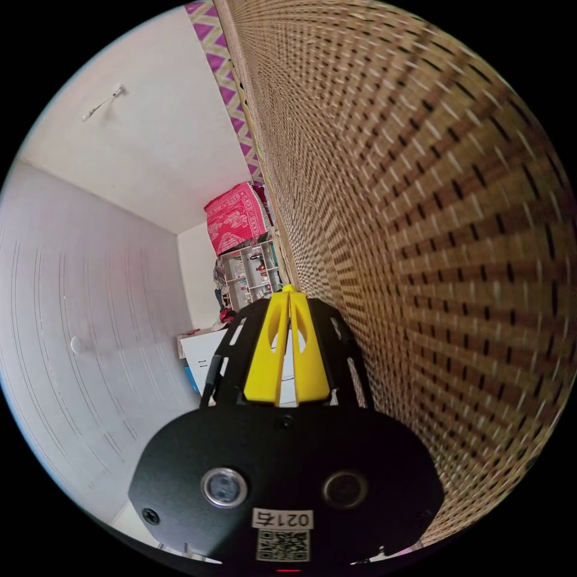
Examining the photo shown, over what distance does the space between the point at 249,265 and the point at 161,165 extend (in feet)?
7.756

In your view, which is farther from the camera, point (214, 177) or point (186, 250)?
point (186, 250)

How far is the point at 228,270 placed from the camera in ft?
11.025

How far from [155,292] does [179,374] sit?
1654mm

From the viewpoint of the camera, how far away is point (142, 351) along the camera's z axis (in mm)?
2037

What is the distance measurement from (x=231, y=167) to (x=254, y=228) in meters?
1.101

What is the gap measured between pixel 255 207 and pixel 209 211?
3.300 feet

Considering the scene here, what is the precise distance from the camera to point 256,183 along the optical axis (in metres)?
2.639

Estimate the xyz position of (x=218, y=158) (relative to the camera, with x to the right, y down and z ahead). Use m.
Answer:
(-1.036, -1.939, 1.848)

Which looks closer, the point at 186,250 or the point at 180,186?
the point at 180,186

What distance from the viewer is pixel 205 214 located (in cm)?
320.1

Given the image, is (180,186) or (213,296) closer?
(180,186)

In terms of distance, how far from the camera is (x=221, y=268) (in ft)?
10.622

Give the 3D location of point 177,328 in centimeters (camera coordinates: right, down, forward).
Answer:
(-237.7, 69.4, 307.8)

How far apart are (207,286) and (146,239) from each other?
1.648m

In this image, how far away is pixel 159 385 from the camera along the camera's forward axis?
2.166m

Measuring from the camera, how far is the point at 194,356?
2.764m

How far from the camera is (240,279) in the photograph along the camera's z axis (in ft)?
11.066

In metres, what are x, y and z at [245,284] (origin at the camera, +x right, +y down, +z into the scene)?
(-0.943, -0.221, 3.446)

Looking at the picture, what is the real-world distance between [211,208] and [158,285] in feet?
5.975

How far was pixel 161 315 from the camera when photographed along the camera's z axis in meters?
2.714
